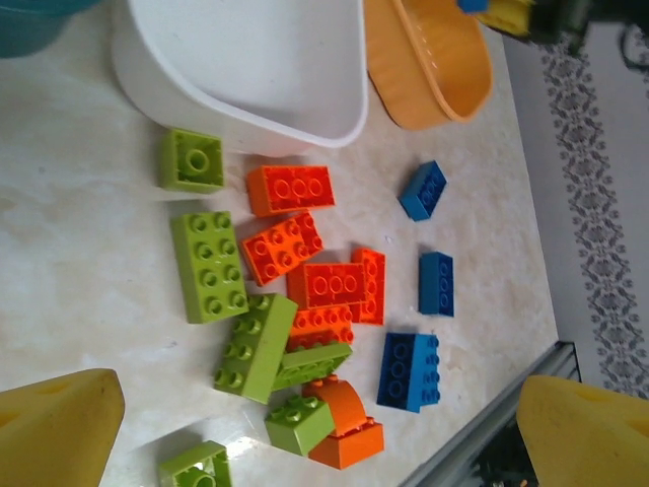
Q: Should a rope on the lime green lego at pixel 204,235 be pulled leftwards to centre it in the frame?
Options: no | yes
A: no
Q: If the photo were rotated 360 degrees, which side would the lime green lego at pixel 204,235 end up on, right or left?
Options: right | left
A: left
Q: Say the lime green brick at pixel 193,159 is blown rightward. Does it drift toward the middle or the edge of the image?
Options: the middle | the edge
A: the middle
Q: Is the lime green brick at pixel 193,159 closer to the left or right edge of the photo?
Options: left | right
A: left
